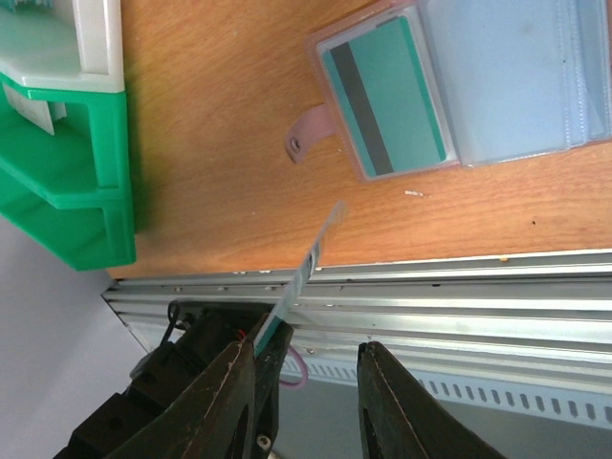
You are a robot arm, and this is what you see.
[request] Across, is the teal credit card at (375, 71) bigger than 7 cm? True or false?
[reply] False.
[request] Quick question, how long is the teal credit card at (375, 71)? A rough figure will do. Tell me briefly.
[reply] around 8 cm
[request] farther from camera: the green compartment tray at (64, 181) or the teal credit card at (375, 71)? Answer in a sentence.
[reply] The green compartment tray is the farther one.
